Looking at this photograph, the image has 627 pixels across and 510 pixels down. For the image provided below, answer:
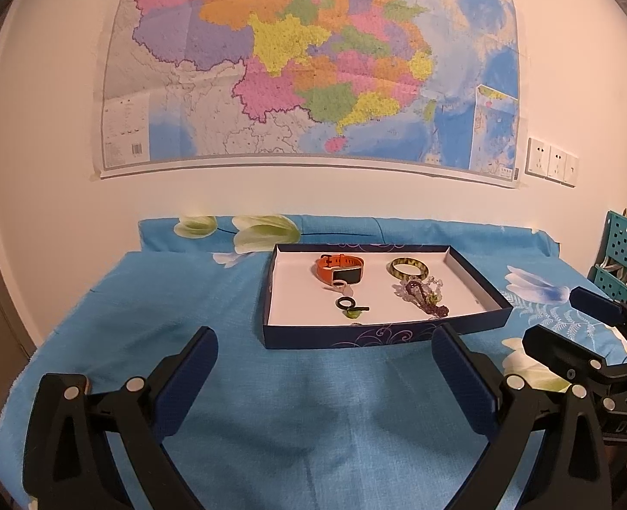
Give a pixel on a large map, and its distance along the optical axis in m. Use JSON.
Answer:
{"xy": [313, 68], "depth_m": 0.367}

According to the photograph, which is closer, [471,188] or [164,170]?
[164,170]

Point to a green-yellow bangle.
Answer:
(408, 269)

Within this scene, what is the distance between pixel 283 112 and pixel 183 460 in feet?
1.559

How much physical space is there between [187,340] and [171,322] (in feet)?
0.126

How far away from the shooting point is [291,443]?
6.28 inches

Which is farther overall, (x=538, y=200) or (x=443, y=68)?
(x=538, y=200)

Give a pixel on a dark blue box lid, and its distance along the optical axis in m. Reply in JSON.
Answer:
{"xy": [377, 335], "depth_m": 0.249}

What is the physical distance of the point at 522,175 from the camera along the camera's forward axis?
45.3 cm

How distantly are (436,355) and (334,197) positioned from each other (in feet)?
1.311

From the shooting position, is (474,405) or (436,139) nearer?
(474,405)

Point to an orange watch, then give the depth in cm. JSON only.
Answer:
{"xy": [340, 269], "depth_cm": 34.5}

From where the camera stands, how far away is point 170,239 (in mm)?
460

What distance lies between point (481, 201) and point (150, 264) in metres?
0.649

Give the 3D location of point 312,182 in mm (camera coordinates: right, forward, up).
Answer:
(-3, 459, 128)

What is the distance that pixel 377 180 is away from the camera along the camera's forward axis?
0.461 m

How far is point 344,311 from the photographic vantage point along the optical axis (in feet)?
1.005

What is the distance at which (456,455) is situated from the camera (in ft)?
0.452

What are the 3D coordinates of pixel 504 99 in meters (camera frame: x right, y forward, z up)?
(0.400, 0.380, 0.328)

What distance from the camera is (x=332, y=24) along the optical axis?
32.7 cm

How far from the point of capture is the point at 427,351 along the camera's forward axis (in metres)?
0.247
